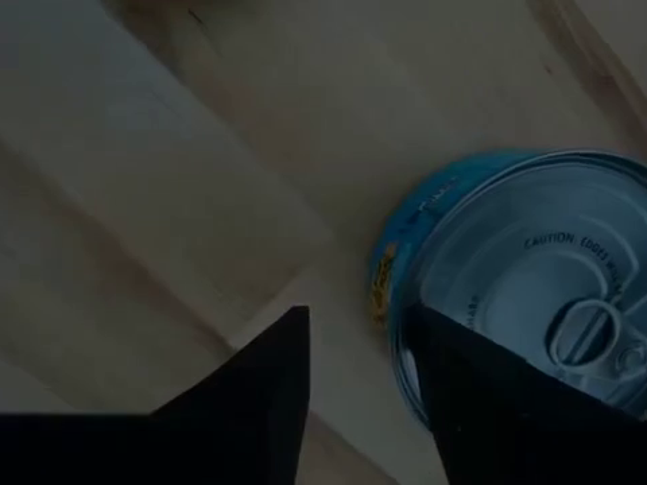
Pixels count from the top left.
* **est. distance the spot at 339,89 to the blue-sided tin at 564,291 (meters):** 0.076
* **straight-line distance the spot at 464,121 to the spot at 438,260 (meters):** 0.042
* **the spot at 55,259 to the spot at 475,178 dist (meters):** 0.108
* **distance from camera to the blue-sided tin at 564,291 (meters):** 0.108
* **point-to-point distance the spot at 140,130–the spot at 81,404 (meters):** 0.080
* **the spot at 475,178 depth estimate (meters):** 0.103
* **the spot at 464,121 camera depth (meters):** 0.119
